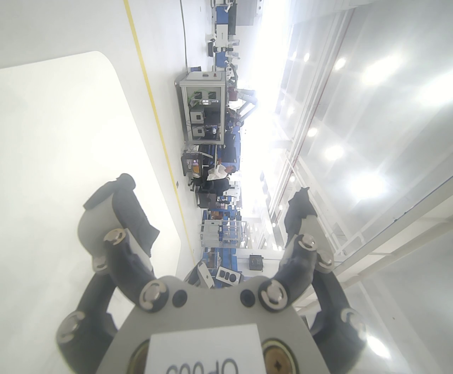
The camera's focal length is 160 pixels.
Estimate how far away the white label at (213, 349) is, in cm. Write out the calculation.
True size ≈ 3.7 cm
Edge pixels: (149, 349), (261, 349)
Size in pixels = 261 - 149 = 112 px
Distance = focal length * true size / size in pixels = 160 * 3.7 / 112 = 5.3 cm
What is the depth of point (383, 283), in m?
3.495
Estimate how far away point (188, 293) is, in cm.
6.7
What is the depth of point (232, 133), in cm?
370.6
